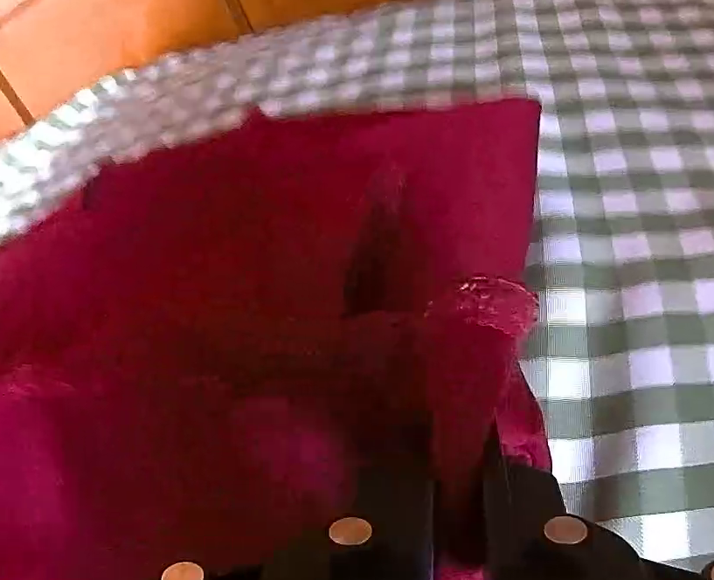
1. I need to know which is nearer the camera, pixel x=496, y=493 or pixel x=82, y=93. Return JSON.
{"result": "pixel x=496, y=493"}
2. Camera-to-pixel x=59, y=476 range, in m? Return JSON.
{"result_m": 0.163}
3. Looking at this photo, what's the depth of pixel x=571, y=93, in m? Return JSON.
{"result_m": 0.272}
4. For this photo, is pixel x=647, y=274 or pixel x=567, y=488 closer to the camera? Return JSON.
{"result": "pixel x=567, y=488"}
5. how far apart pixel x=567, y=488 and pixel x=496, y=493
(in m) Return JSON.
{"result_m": 0.086}
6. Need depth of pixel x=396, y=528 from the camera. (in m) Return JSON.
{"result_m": 0.075}
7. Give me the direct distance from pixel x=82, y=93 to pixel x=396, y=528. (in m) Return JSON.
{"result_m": 0.647}
